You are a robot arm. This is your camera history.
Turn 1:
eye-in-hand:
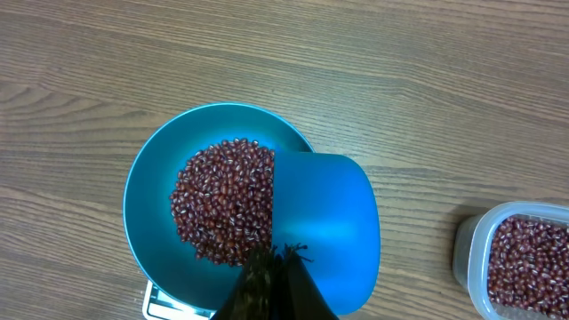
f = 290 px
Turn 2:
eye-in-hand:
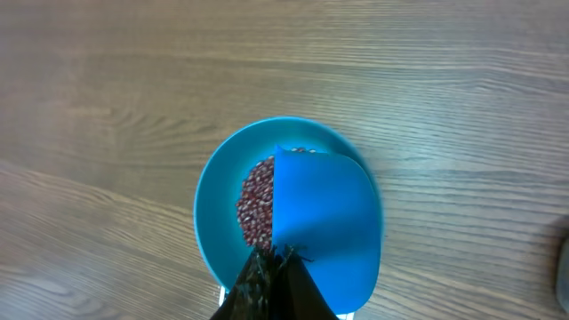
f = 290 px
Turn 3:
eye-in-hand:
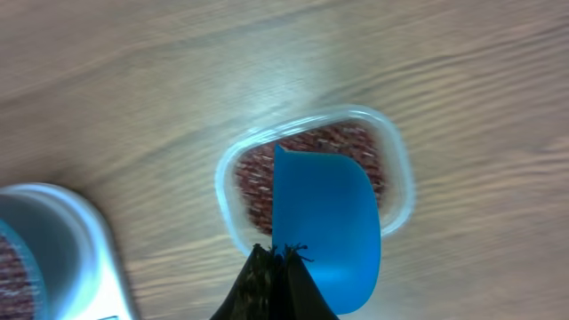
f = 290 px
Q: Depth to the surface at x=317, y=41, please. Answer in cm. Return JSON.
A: {"estimate_cm": 30.1}
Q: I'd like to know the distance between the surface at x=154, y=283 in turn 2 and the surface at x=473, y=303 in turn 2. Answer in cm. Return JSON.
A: {"estimate_cm": 38.2}
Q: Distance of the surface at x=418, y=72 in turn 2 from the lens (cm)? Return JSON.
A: {"estimate_cm": 31.7}
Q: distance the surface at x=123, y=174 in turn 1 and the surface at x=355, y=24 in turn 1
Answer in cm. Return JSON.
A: {"estimate_cm": 33.4}
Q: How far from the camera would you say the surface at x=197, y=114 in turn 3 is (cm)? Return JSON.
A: {"estimate_cm": 31.1}
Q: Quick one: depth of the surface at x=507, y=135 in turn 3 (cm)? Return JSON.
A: {"estimate_cm": 30.2}
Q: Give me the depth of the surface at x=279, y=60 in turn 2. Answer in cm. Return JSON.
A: {"estimate_cm": 36.7}
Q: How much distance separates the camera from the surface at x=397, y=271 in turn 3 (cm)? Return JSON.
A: {"estimate_cm": 31.8}
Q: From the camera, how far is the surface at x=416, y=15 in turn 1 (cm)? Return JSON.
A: {"estimate_cm": 35.5}
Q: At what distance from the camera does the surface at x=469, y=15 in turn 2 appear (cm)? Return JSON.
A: {"estimate_cm": 30.7}
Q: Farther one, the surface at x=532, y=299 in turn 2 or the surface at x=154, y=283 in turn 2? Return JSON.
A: {"estimate": "surface at x=154, y=283 in turn 2"}
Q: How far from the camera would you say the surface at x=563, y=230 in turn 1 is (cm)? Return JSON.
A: {"estimate_cm": 29.2}
